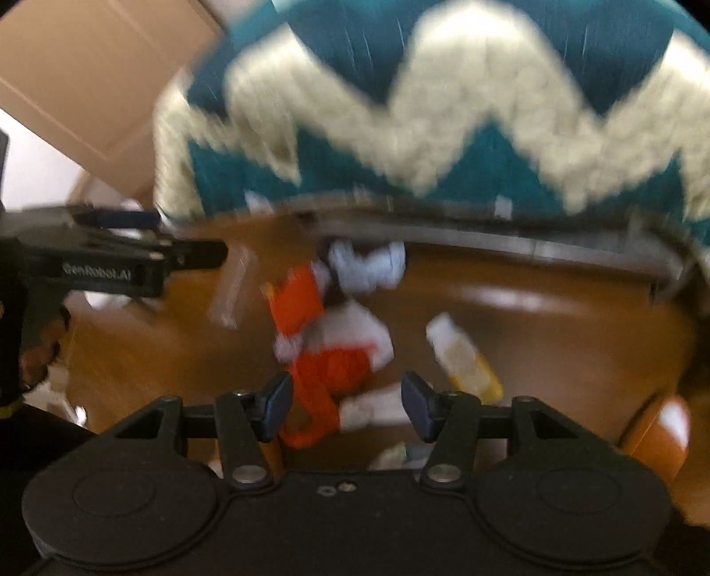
**Question:** Is the spot at pixel (479, 319) nearer to the camera than the spot at pixel (554, 169), or the other way round?
**Answer:** the spot at pixel (554, 169)

**Question:** In this image, which is closer: the spot at pixel (208, 289) or the spot at pixel (263, 48)?
**Answer:** the spot at pixel (263, 48)

**Question:** Looking at this photo, what's the depth of the spot at pixel (609, 227)? (in millimetres)
**Answer:** 302 mm

